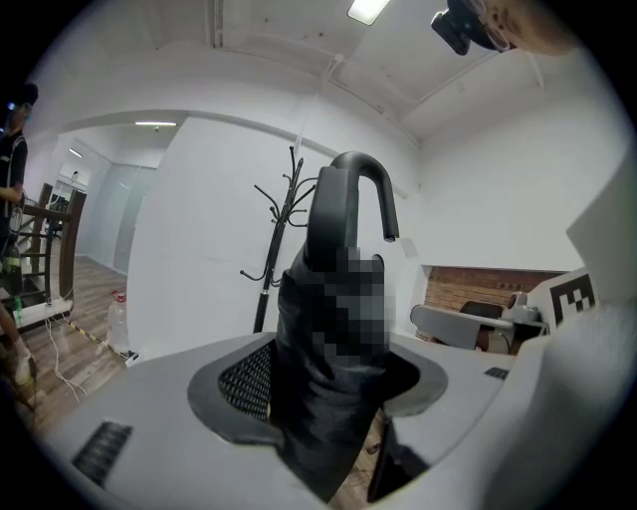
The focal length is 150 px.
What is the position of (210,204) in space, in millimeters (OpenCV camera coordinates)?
(-778, -362, 911)

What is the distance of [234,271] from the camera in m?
0.971

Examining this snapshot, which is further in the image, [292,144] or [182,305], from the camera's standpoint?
[292,144]

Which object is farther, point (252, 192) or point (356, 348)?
point (252, 192)

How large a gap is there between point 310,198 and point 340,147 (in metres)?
0.601

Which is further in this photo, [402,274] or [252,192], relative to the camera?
[402,274]

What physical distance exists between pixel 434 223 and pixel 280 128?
1.712 m

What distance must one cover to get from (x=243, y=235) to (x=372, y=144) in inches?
60.67

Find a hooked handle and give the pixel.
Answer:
[354, 188]

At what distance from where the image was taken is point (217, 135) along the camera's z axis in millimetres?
895

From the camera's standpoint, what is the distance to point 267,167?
3.419 feet

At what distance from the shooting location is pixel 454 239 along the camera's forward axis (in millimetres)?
1104

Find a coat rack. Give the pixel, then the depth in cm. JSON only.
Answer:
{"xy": [272, 260], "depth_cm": 76.0}

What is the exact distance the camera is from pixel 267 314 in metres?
1.033

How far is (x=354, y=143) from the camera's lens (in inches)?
49.49

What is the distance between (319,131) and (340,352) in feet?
5.200

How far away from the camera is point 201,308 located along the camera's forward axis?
0.880m

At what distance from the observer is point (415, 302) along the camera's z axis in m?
1.368

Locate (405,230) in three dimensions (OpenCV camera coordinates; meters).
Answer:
(0.913, -0.259, 1.451)
